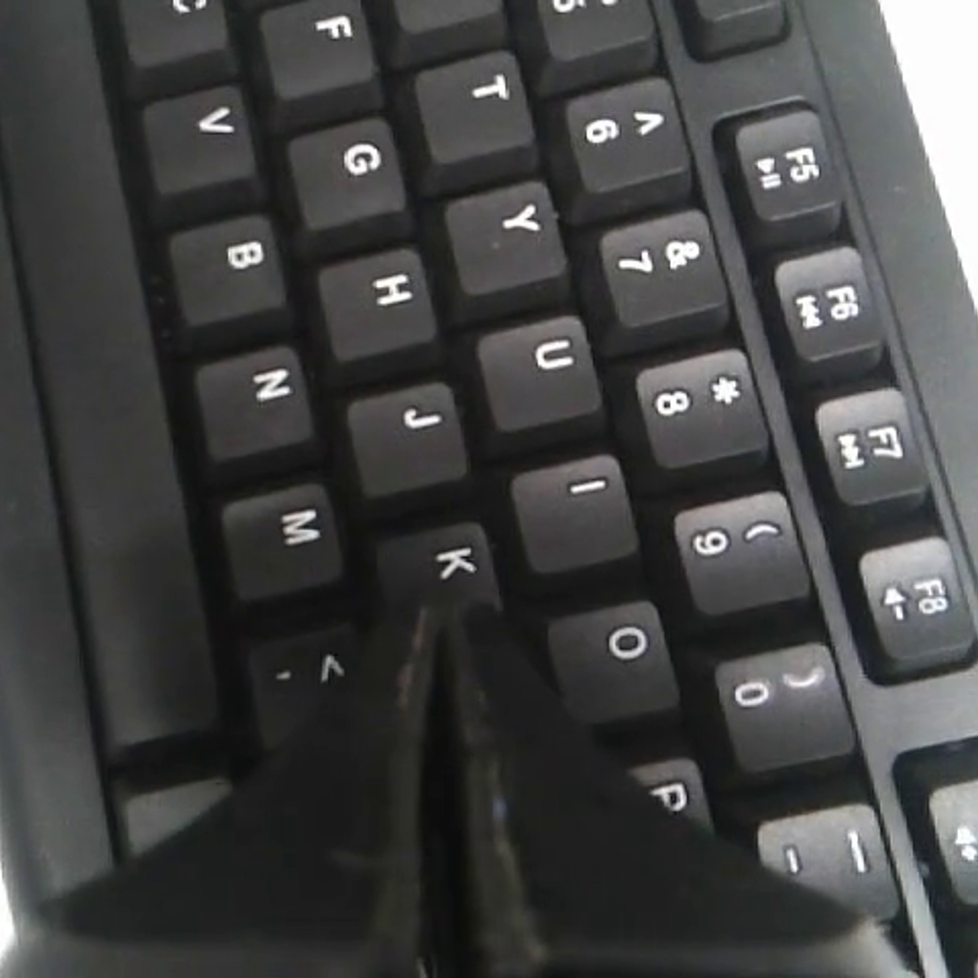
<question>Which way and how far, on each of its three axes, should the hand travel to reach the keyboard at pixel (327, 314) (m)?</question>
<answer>left: 0.015, up: 0.043, forward: 0.032</answer>
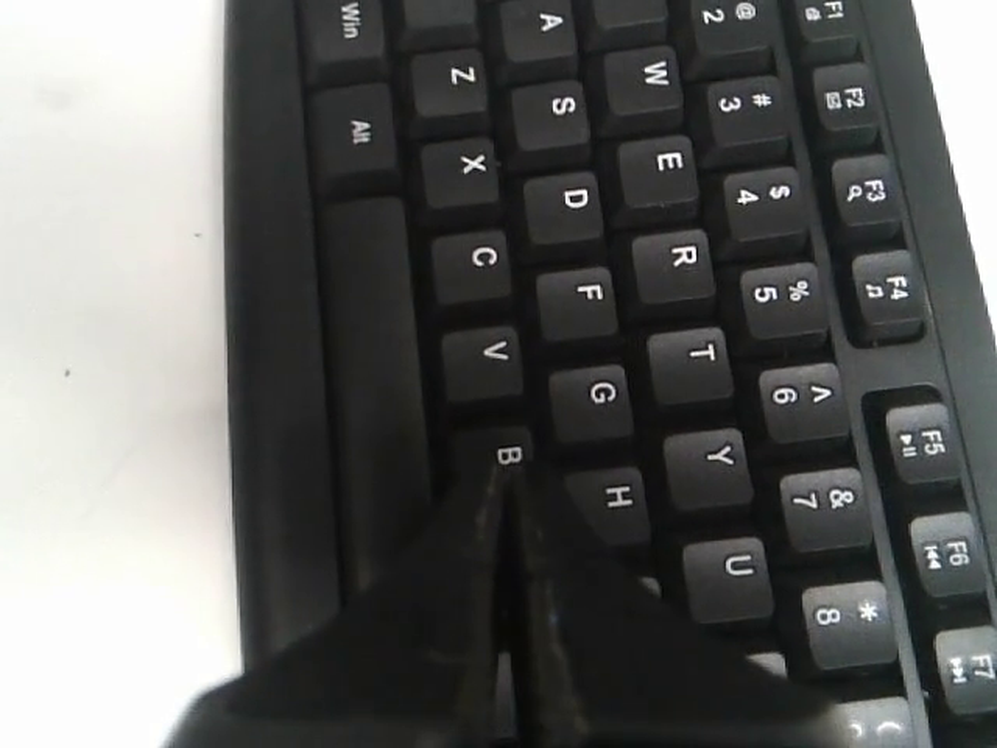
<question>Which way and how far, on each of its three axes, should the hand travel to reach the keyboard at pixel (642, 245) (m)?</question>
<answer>right: 0.027, up: 0.040, forward: 0.042</answer>
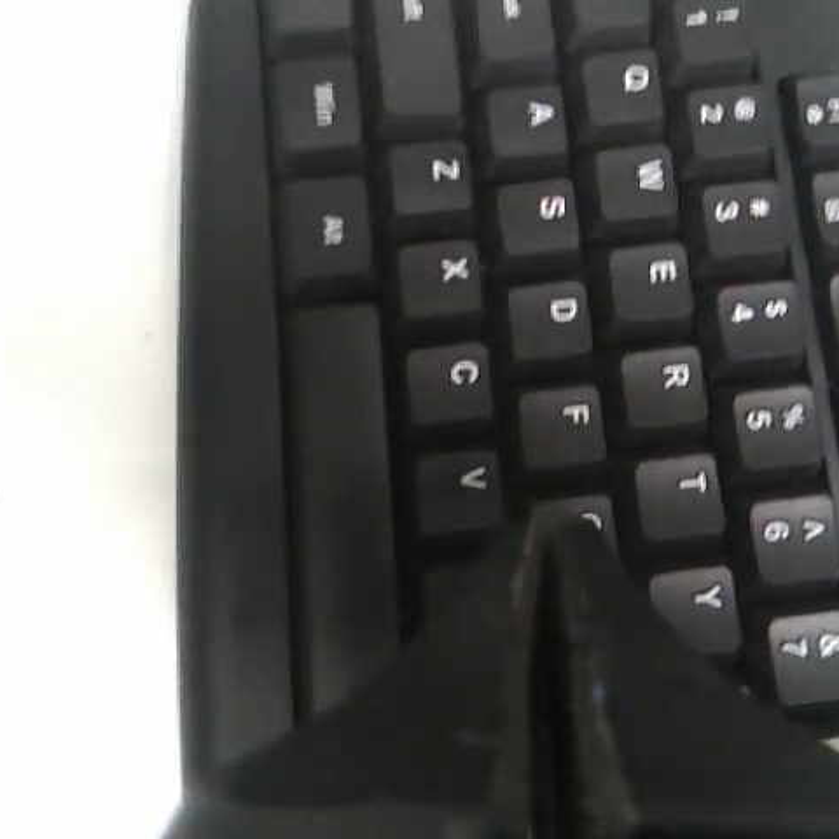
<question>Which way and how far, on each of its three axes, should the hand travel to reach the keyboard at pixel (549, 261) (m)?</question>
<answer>right: 0.002, up: 0.040, forward: 0.055</answer>
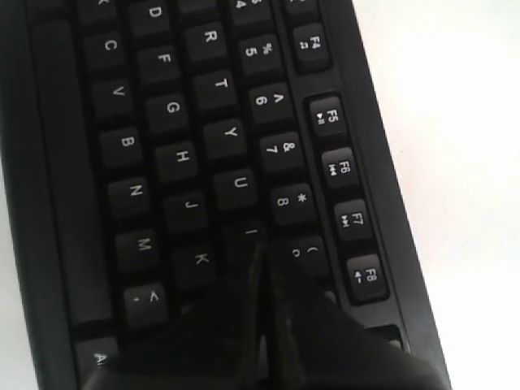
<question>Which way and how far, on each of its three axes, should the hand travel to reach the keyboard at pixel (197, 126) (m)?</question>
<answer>left: 0.024, up: 0.040, forward: 0.045</answer>
